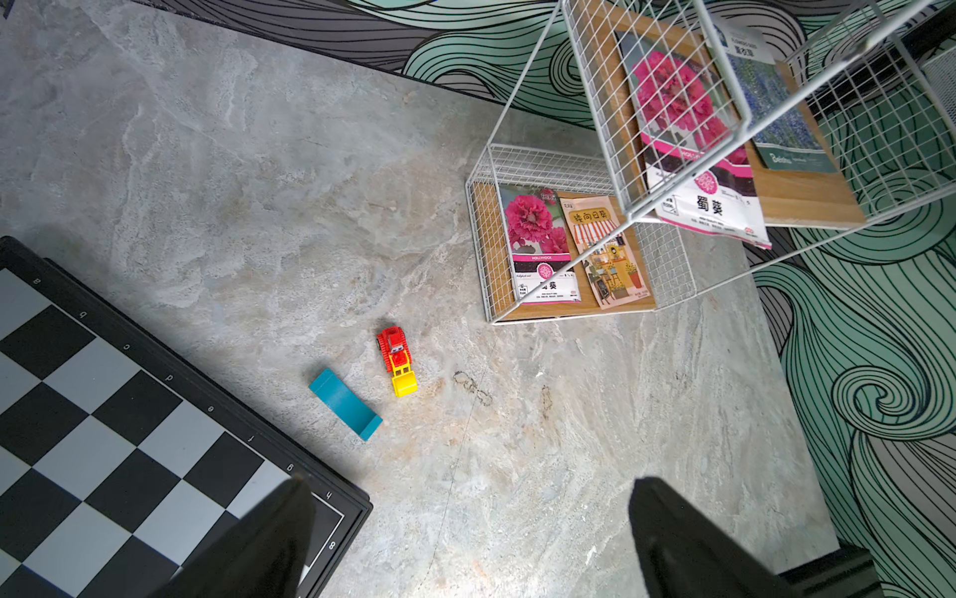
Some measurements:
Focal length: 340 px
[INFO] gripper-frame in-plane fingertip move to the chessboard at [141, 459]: Left by 25.5 cm / down by 12.8 cm.
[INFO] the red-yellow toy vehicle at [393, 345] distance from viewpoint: 36.0 cm.
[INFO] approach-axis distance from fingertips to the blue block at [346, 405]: 20.2 cm.
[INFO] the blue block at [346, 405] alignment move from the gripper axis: Left by 12.9 cm / down by 15.5 cm.
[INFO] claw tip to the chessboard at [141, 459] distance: 30.9 cm.
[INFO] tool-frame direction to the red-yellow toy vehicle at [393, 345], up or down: Down.
